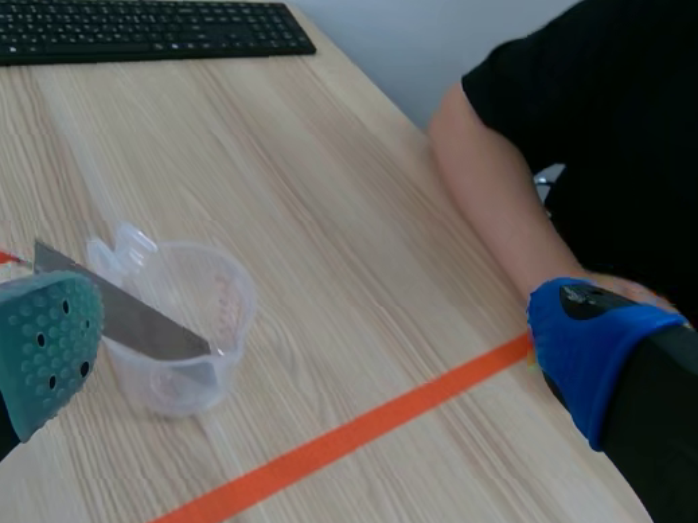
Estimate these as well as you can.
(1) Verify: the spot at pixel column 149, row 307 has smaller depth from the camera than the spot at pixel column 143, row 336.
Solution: nope
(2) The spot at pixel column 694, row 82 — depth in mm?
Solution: 440
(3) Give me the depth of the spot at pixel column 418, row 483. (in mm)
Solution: 359
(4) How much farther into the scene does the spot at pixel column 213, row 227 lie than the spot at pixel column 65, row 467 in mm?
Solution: 161
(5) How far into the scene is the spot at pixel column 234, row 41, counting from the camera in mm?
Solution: 680
